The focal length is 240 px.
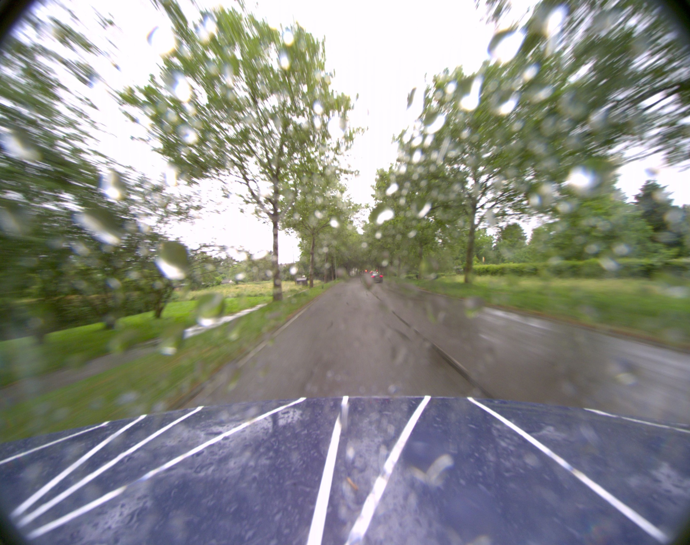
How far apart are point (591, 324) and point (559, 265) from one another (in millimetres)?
26787

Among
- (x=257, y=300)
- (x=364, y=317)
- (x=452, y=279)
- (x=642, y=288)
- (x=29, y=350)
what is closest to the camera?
(x=364, y=317)

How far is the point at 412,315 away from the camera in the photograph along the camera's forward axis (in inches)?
367

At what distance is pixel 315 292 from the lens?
19.9m

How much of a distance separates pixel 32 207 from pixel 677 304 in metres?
28.5

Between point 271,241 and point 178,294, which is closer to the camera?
point 271,241

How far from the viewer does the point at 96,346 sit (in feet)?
36.8

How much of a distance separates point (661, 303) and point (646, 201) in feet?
133

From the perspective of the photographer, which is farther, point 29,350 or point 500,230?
point 500,230

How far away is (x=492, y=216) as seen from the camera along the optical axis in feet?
70.9

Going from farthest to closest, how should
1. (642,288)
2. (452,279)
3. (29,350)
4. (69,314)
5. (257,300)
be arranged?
(452,279) > (257,300) > (69,314) > (642,288) > (29,350)

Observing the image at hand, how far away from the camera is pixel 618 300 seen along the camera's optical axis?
47.0 feet

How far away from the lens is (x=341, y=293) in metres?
19.1

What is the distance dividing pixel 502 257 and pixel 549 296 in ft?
229

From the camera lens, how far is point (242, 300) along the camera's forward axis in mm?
29114

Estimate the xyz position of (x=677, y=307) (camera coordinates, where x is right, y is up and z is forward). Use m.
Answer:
(16.85, -1.66, 12.33)

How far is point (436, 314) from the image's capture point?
30.2 ft

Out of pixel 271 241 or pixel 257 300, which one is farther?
pixel 257 300

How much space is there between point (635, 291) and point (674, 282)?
21.3 ft

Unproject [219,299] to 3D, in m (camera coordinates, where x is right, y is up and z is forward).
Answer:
(-17.67, -3.34, 33.80)

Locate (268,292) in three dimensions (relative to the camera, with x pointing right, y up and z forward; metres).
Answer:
(-11.81, -2.57, 36.76)

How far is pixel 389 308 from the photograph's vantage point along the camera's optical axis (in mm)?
11168

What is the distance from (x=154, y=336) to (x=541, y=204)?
880 inches
